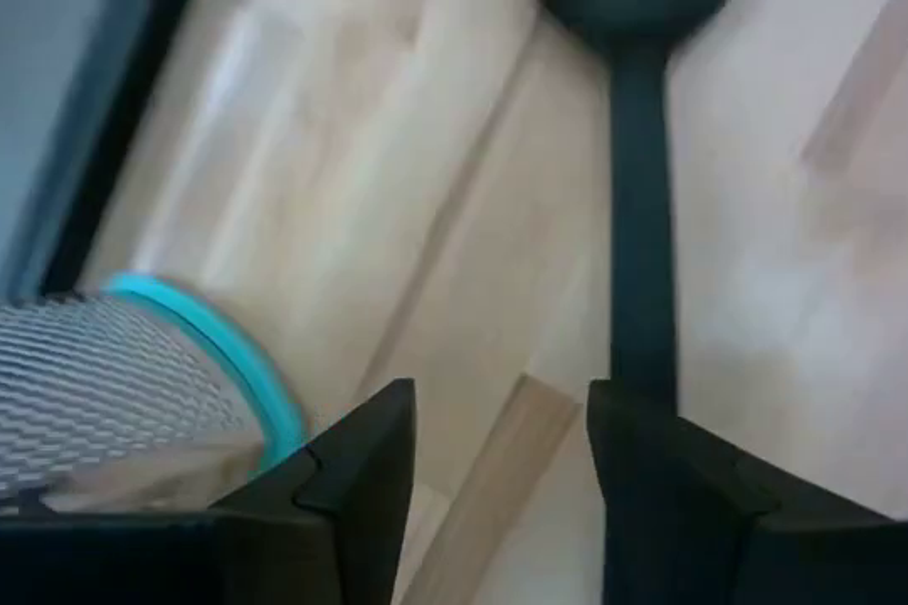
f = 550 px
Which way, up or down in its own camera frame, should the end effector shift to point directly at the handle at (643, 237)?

Nudge it up.

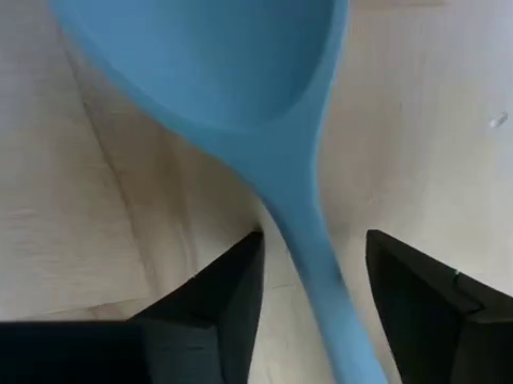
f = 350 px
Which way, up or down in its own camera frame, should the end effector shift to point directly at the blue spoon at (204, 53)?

Nudge it up.

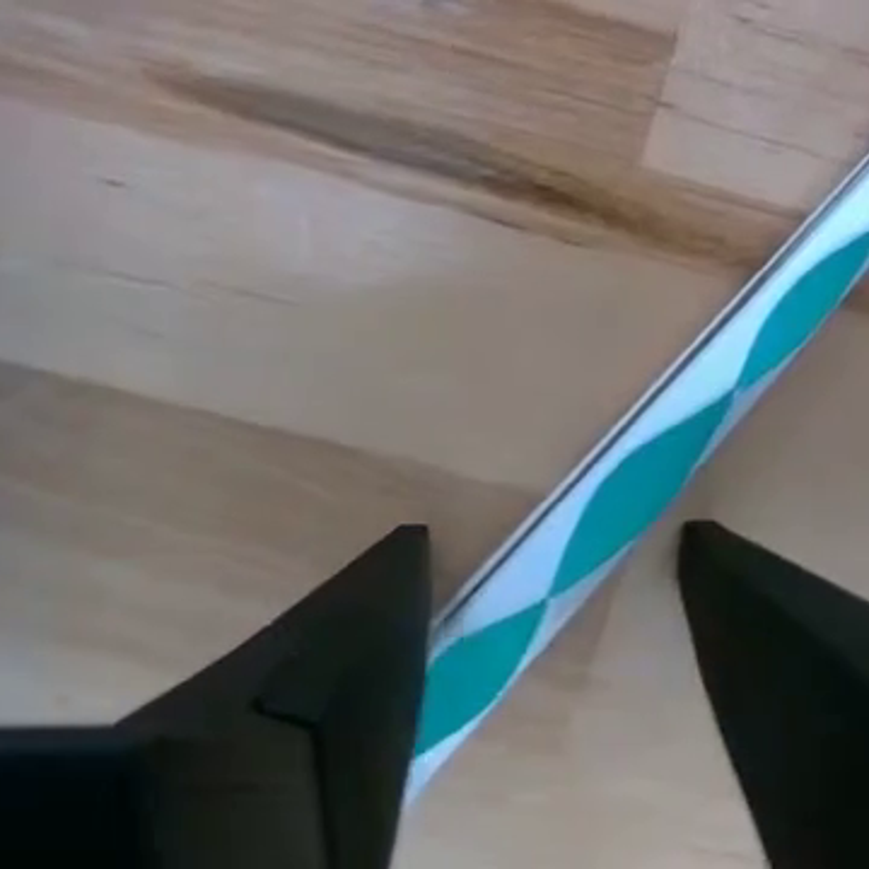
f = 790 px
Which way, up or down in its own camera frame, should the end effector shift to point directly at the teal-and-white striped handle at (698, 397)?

Nudge it up.

